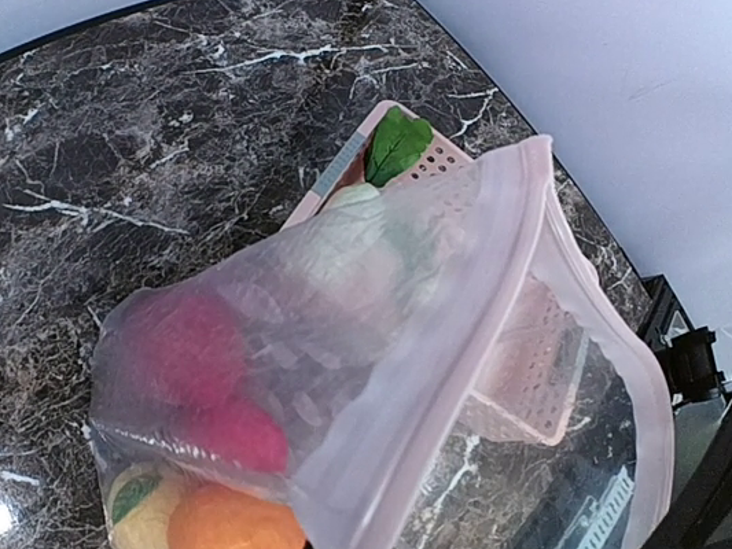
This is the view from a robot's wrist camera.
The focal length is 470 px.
[request] Order the spot at [643, 335] and the spot at [139, 169] by distance to the camera: which is closest?
[reply] spot at [139, 169]
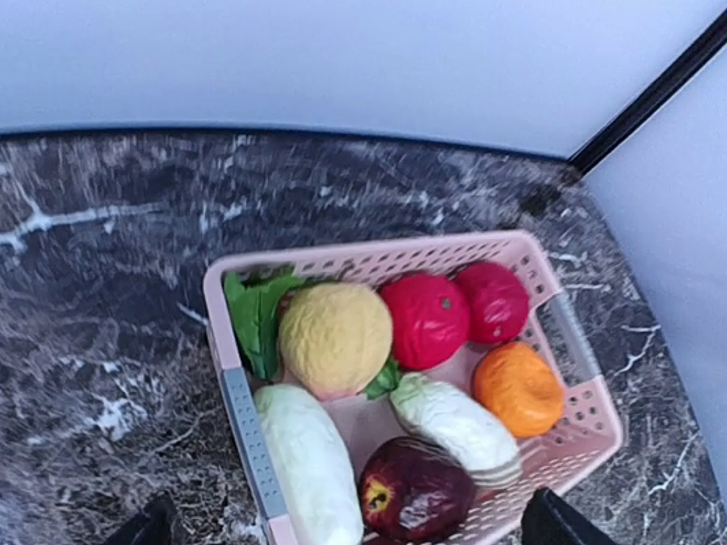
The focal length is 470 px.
[request] Order the spot at [433, 171] and the spot at [645, 204] by distance to the camera: which is closest?
[reply] spot at [433, 171]
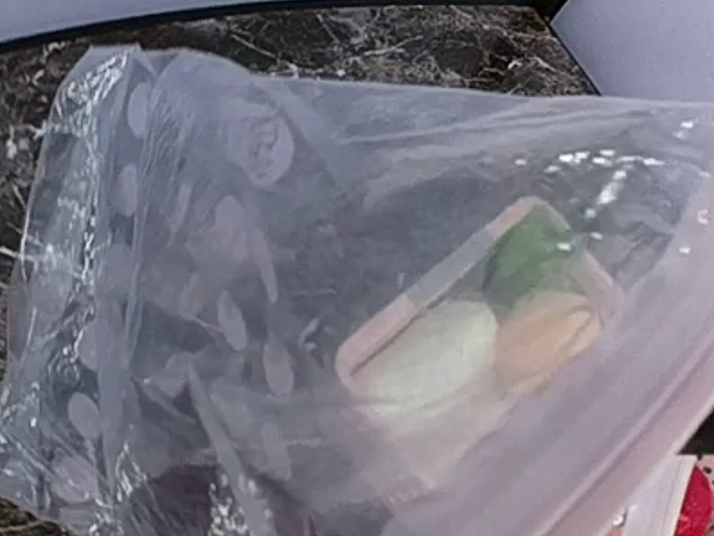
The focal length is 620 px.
[request] Order the spot at [596, 83] and the spot at [89, 27] by distance to the camera: which is closest?
[reply] spot at [89, 27]
